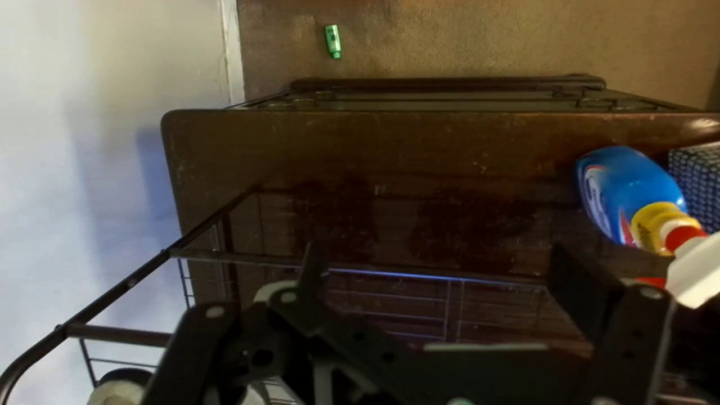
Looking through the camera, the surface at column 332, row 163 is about 63.7 centimetres away.
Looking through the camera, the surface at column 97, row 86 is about 82.4 centimetres away.
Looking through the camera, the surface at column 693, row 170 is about 49.9 centimetres away.
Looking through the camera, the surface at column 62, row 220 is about 77.1 centimetres away.
